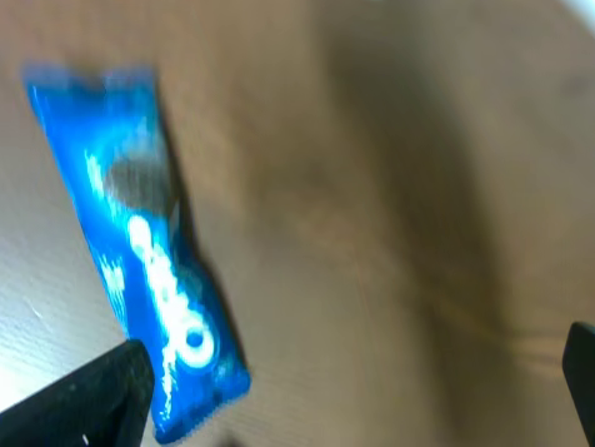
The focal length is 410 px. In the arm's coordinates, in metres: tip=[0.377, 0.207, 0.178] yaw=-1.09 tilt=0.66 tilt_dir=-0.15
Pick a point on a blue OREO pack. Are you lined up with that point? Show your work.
Blue OREO pack: pixel (98, 115)
Spot straight below the gripper: (229, 296)
Offset right in the picture ≈ -0.074 m
Offset up in the picture ≈ 0.097 m
Picture right, in the arm's axes = (cos(yaw), sin(yaw)) = (cos(-1.09), sin(-1.09)) = (0.462, -0.887)
Picture up, in the arm's axes = (-sin(yaw), cos(yaw)) = (0.887, 0.462)
Move = offset right × picture right + offset up × picture up = -0.074 × (0.462, -0.887) + 0.097 × (0.887, 0.462) = (0.052, 0.110) m
Target = tip + move = (0.377, 0.207) + (0.052, 0.110) = (0.429, 0.317) m
Length of the move = √(0.052² + 0.110²) = 0.122 m
Lined up (within 0.02 m)? 0.122 ≥ 0.02, so no
